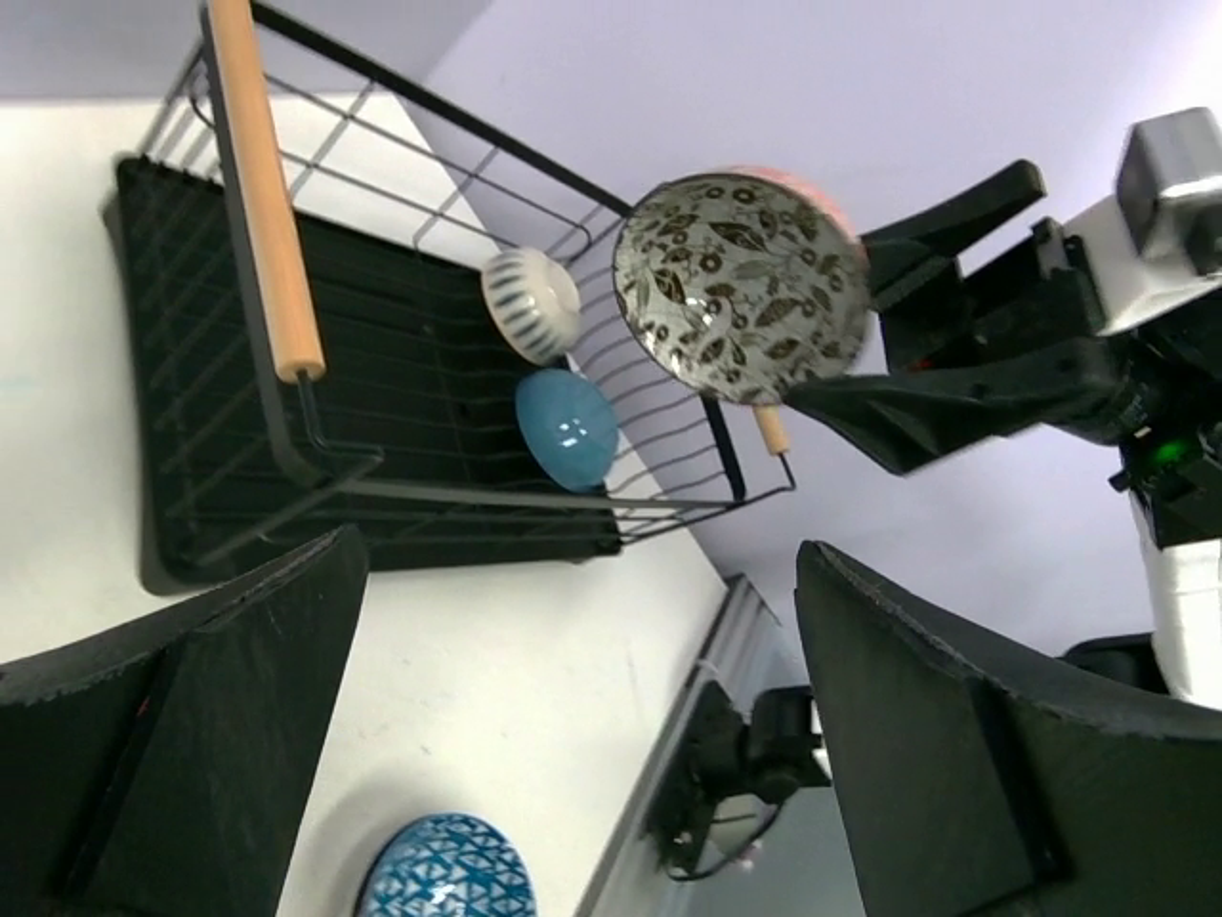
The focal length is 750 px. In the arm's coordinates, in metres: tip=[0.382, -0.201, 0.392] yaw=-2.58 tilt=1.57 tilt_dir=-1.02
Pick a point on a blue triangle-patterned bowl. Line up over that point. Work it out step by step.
Blue triangle-patterned bowl: at (447, 868)
Going straight down, the gripper lands at: (41, 842)
Error right in the image ≈ 0.214 m
Error up in the image ≈ 0.015 m (as if seen from straight overhead; perspective puts the point's pixel below the landing spot)
Image right, in the arm's axes = (cos(yaw), sin(yaw)) = (cos(-2.58), sin(-2.58)) = (-0.846, -0.533)
Image up, in the arm's axes = (-sin(yaw), cos(yaw)) = (0.533, -0.846)
Move = error right × image right + error up × image up = 0.214 × (-0.846, -0.533) + 0.015 × (0.533, -0.846) = (-0.173, -0.127) m
Goal = tip + move = (0.382, -0.201) + (-0.173, -0.127) = (0.209, -0.328) m
Length of the move = √((-0.173)² + (-0.127)²) = 0.215 m
Lined up to begin with (within 0.02 m)? 0.215 ≥ 0.02, so no
